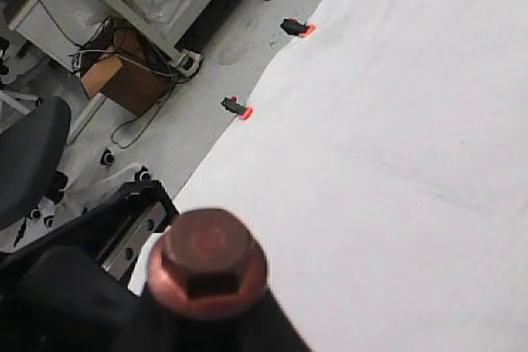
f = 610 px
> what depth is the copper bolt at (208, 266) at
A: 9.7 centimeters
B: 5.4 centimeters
A: 9.7 centimeters
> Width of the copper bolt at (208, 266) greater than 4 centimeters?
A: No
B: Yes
A: No
